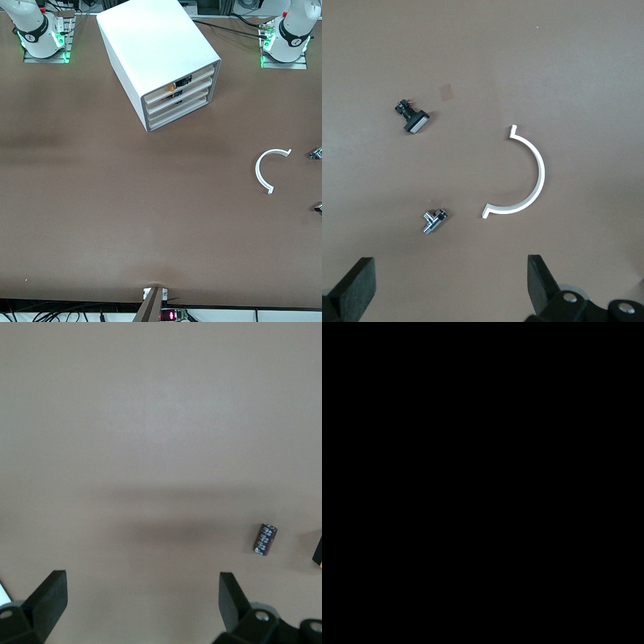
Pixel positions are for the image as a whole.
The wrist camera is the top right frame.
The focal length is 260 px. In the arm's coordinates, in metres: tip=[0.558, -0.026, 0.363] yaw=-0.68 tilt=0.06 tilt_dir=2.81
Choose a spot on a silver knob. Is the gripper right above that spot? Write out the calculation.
Silver knob: pixel (435, 220)
Where the gripper would land: (474, 174)
Offset right in the picture ~ -0.080 m
Offset up in the picture ~ -0.089 m
Picture right, in the arm's axes = (cos(yaw), sin(yaw)) = (cos(-0.68), sin(-0.68)) = (0.778, -0.629)
Picture up, in the arm's axes = (-sin(yaw), cos(yaw)) = (0.629, 0.778)
Move = offset right * picture right + offset up * picture up = -0.080 * (0.778, -0.629) + (-0.089) * (0.629, 0.778) = (-0.118, -0.019) m
New position = tip + move = (0.558, -0.026) + (-0.118, -0.019) = (0.440, -0.045) m
Distance to move = sqrt((-0.118)**2 + (-0.019)**2) = 0.120 m
Lined up (within 0.02 m)? 0.120 >= 0.02, so no
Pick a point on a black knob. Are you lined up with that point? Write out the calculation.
Black knob: pixel (412, 118)
Where the gripper would land: (474, 174)
Offset right in the picture ~ -0.117 m
Offset up in the picture ~ 0.115 m
Picture right, in the arm's axes = (cos(yaw), sin(yaw)) = (cos(-0.68), sin(-0.68)) = (0.778, -0.629)
Picture up, in the arm's axes = (-sin(yaw), cos(yaw)) = (0.629, 0.778)
Move = offset right * picture right + offset up * picture up = -0.117 * (0.778, -0.629) + 0.115 * (0.629, 0.778) = (-0.019, 0.163) m
New position = tip + move = (0.558, -0.026) + (-0.019, 0.163) = (0.539, 0.137) m
Distance to move = sqrt((-0.019)**2 + 0.163**2) = 0.164 m
Lined up (within 0.02 m)? 0.164 >= 0.02, so no
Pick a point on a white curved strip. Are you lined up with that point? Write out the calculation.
White curved strip: pixel (541, 173)
Where the gripper would land: (474, 174)
Offset right in the picture ~ 0.133 m
Offset up in the picture ~ 0.003 m
Picture right, in the arm's axes = (cos(yaw), sin(yaw)) = (cos(-0.68), sin(-0.68)) = (0.778, -0.629)
Picture up, in the arm's axes = (-sin(yaw), cos(yaw)) = (0.629, 0.778)
Move = offset right * picture right + offset up * picture up = 0.133 * (0.778, -0.629) + 0.003 * (0.629, 0.778) = (0.105, -0.081) m
New position = tip + move = (0.558, -0.026) + (0.105, -0.081) = (0.663, -0.107) m
Distance to move = sqrt(0.105**2 + (-0.081)**2) = 0.133 m
Lined up (within 0.02 m)? 0.133 >= 0.02, so no
